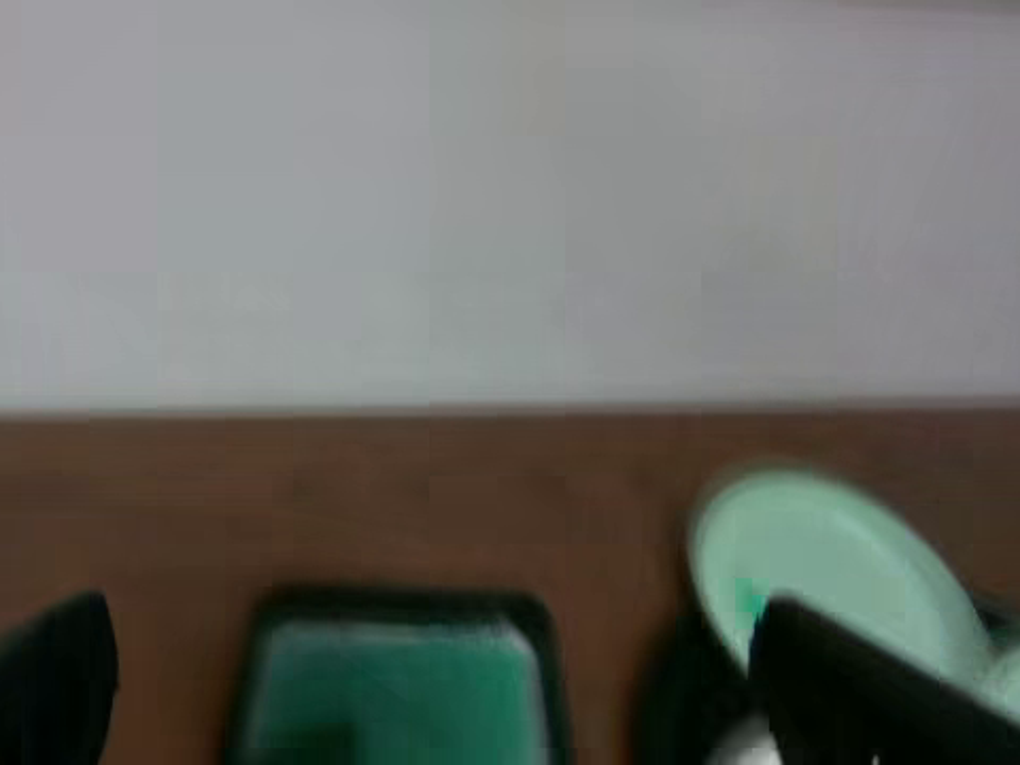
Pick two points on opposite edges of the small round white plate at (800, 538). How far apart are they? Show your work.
Actual size ≈ 18.0 cm
Edge pixels: (692, 563), (958, 584)
Apparent size = √((958 - 692)² + (584 - 563)²) = 267 px
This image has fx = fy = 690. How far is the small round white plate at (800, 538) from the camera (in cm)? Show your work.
Distance = focal length · actual size / apparent size = 690 · 18.0 / 267 = 46.5 cm
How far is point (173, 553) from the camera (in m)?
0.492
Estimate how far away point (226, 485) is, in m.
0.548
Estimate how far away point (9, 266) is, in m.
0.512
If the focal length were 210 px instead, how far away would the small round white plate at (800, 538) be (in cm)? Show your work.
Distance = focal length · actual size / apparent size = 210 · 18.0 / 267 = 14.2 cm
